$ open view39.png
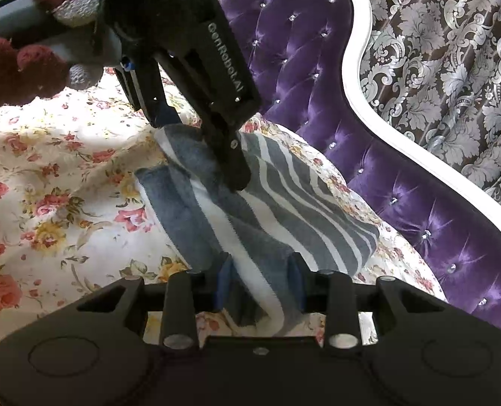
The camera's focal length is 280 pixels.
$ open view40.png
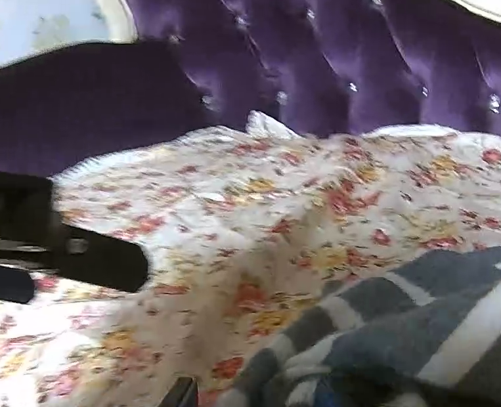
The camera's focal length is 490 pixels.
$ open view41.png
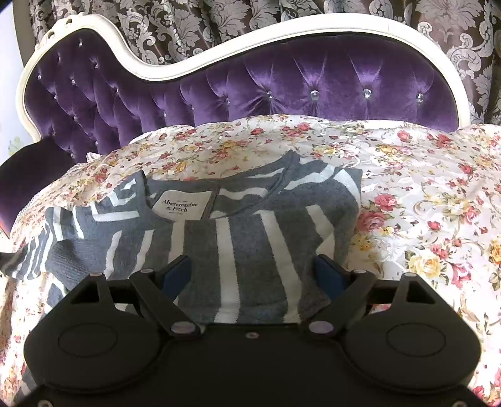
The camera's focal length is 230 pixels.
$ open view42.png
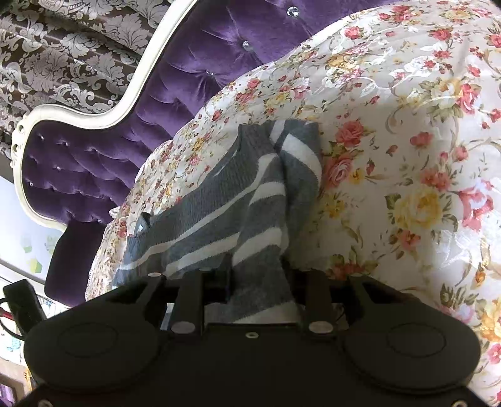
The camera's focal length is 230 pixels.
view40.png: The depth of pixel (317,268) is 32.9 cm.
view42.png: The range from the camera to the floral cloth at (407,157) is 12.0 cm.
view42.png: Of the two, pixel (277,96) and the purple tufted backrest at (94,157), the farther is the purple tufted backrest at (94,157).
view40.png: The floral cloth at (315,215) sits 37.7 cm from the camera.
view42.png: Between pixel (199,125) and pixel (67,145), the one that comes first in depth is pixel (199,125).
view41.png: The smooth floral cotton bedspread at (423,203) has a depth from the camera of 19.1 cm.
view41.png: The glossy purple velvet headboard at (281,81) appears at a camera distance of 38.8 cm.
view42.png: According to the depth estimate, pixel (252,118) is 27.7 cm from the camera.
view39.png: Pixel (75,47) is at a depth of 9.0 cm.
